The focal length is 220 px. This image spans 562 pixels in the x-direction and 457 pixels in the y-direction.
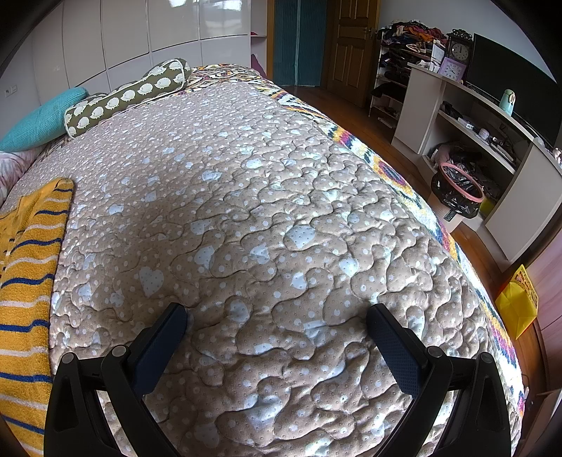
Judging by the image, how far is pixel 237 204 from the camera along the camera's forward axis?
14.2 centimetres

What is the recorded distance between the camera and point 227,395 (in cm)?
7.4

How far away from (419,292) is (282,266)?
82 millimetres

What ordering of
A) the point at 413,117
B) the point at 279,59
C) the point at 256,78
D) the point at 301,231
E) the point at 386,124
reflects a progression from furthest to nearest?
the point at 279,59, the point at 386,124, the point at 413,117, the point at 256,78, the point at 301,231

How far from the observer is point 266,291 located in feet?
0.341

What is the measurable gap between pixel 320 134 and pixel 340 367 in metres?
0.221

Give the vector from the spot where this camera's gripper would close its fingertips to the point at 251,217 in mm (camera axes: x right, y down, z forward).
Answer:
(-17, -52, 5)

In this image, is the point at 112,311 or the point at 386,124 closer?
the point at 112,311

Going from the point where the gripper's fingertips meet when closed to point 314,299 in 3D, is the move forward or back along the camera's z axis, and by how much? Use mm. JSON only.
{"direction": "back", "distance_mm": 27}

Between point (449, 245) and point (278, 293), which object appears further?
point (449, 245)

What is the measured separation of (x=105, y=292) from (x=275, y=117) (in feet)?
0.853

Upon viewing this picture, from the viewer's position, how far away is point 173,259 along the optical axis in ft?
0.379

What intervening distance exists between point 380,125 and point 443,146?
81.9cm

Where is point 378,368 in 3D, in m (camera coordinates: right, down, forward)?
(0.047, 0.059, 0.080)

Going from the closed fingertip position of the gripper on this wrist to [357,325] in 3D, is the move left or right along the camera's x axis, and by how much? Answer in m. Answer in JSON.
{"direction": "right", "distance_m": 0.038}

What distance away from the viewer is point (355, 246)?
12.1 cm

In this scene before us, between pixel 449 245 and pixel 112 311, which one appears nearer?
pixel 112 311

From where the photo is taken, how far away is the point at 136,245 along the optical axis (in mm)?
122

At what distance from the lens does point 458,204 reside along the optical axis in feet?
2.249

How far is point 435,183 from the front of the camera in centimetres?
77.7

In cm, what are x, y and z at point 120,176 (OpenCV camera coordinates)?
(-17.0, -7.1, 18.0)

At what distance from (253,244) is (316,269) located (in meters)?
0.038

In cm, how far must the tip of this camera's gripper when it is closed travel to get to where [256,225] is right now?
4.9

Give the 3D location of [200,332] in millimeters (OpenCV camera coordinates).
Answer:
(-37, 43, 92)

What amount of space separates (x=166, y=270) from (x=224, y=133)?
0.572 ft

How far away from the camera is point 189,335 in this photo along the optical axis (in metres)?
0.091

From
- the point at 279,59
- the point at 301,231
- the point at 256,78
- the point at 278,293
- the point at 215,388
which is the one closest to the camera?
the point at 215,388
